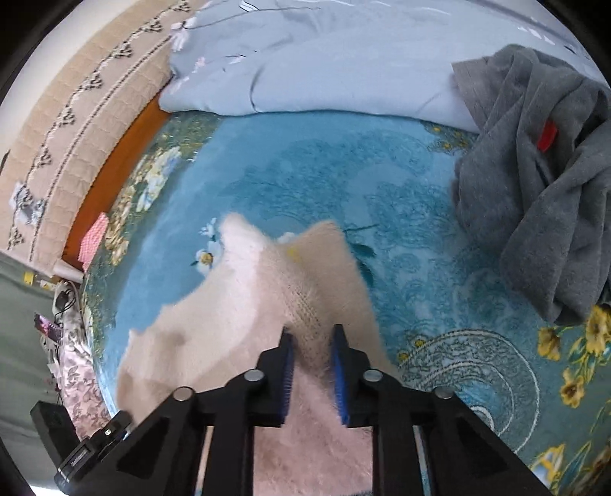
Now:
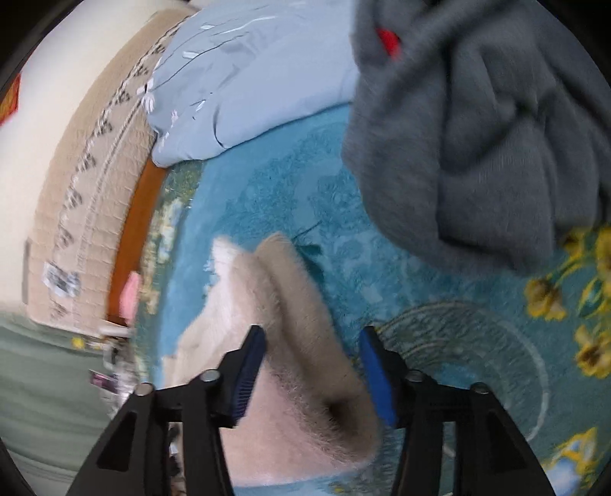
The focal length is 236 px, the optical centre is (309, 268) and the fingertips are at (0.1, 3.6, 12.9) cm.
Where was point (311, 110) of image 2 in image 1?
[378, 111]
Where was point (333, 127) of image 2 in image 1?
[400, 136]
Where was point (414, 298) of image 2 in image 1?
[460, 321]
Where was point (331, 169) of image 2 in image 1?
[394, 177]
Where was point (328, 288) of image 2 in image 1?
[377, 294]
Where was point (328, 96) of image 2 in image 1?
[405, 107]
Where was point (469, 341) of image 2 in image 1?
[495, 365]
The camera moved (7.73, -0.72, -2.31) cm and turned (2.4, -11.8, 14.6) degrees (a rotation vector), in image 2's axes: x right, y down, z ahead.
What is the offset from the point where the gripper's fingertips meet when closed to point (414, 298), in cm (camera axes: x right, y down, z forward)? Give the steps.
Match in image 1: (460, 321)
Lens distortion: too large to triangulate
Depth ≈ 14.0 cm
Right of the camera ≈ 6.7 cm
Down from the camera ≈ 1.9 cm
Offset = (right, down, depth) - fingertips = (6.7, 1.9, 14.0) - (0.1, 3.6, 12.9) = (6.6, -1.7, 1.1) cm
Would closing now pinch that exact spot? no
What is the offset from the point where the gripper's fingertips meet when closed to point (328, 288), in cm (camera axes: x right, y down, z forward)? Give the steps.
Match in image 1: (377, 294)
Lens distortion: small
With the camera's turn undone = (377, 294) rotated by (-2.4, 11.8, -14.6) degrees = (440, 280)
Shift in x = 440 - 328 = 112 px
Pixels from centre = 440 - 309 = 131 px
Depth = (focal length * move right - pixels from centre * move ahead) / shift = (236 * 7.73 - 131 * (-2.31)) / 112 = (1824.28 - (-302.61)) / 112 = 2126.89 / 112 = 19.0 cm
Right of the camera = (x - centre x) * depth / focal length = (328 - 309) * 19.0 / 236 = 1.5 cm
Down from the camera = (y - centre y) * depth / focal length = (288 - 268) * 19.0 / 236 = 1.6 cm
Offset = (right, down, depth) - fingertips = (1.5, 1.6, 19.0) - (0.1, 3.6, 12.9) = (1.4, -2.0, 6.1) cm
Would closing now pinch that exact spot? no
